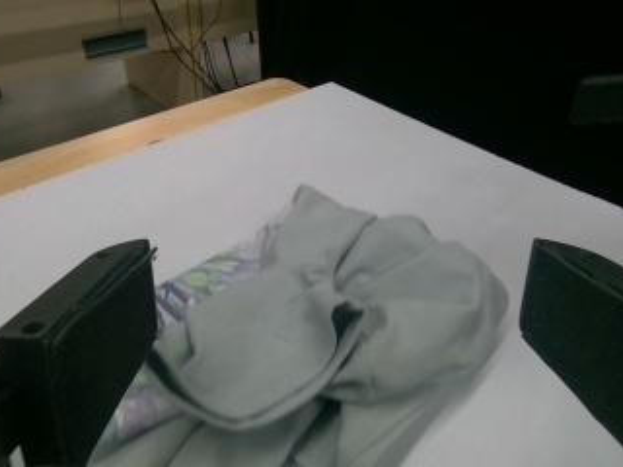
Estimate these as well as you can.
- in the picture how much farther away point <20, 57> is than point <324, 94>
- Around 620 millimetres, I think.
- What's the depth to point <516, 448>?
- About 224 millimetres.
- If I'm looking through this camera, how far away is the cloth seen at <386, 283>?
- About 245 millimetres from the camera.
- How far from the camera would you say point <261, 370> is?
- It's 200 millimetres away.
- For this photo, is point <170, 174> or point <88, 86> closer to the camera?
- The closer one is point <170, 174>.
- Between point <88, 86> and the cloth seen at <386, 283>, how far is it?
- The distance is about 2107 millimetres.
- How far is it from point <324, 94> over to point <516, 448>?
- approx 455 millimetres
- Quick check: how far is point <20, 57> from point <261, 370>?
- About 1399 millimetres apart.
